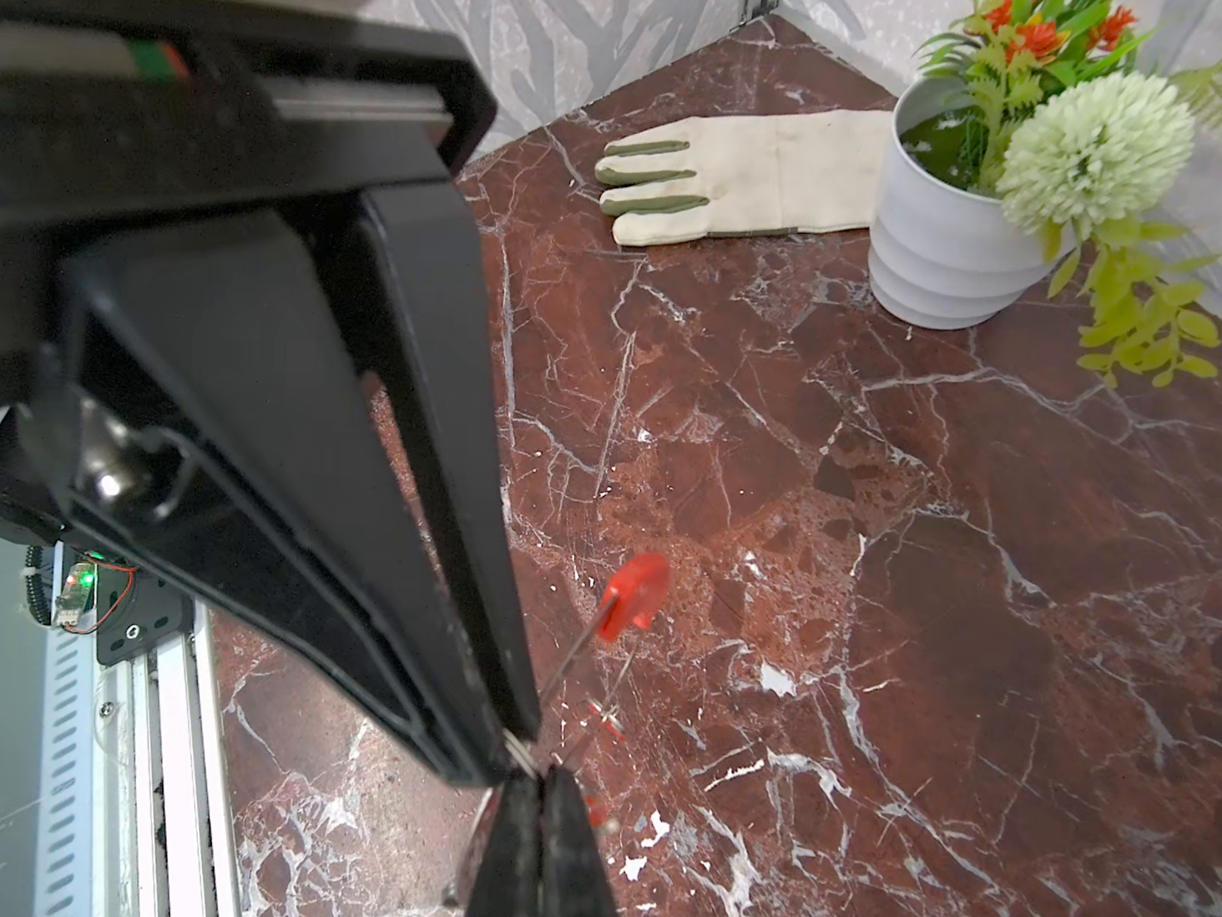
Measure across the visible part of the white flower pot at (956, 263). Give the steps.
True size ≈ 13.3 cm
Opposite edges: (892, 144), (985, 320)
Size in the image = √((985 - 892)² + (320 - 144)²) = 199 px
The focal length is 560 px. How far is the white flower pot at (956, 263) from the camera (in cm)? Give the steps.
Distance from the camera = focal length · true size / size in the image = 560 · 13.3 / 199 = 37.4 cm
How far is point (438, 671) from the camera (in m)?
0.08
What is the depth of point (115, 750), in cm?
38.5
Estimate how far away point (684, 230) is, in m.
0.48
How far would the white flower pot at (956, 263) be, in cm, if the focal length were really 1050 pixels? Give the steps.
Distance from the camera = focal length · true size / size in the image = 1050 · 13.3 / 199 = 70.2 cm
